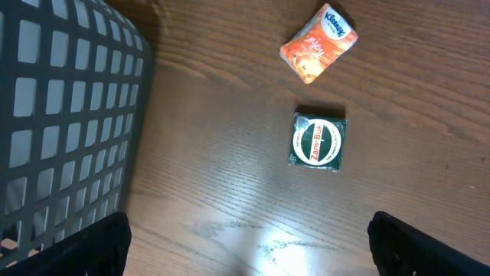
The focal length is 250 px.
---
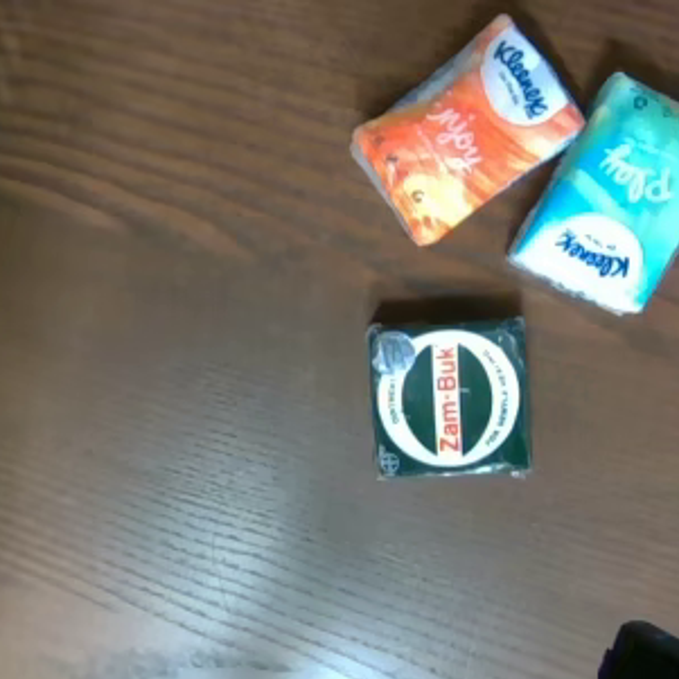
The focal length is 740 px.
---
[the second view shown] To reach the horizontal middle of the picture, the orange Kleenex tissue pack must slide left.
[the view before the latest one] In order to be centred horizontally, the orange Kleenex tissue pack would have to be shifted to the left.
